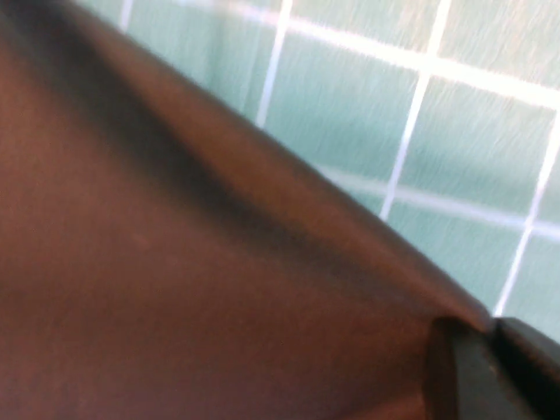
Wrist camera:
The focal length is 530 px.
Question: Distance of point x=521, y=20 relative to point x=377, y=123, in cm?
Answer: 4.6 cm.

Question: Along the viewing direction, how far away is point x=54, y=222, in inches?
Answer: 5.6 in.

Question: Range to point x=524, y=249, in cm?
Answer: 15.1 cm.

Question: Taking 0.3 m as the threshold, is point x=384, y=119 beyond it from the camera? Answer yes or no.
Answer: No.

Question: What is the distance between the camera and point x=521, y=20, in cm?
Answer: 14.0 cm.

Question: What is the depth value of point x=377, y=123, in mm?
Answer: 144 mm.

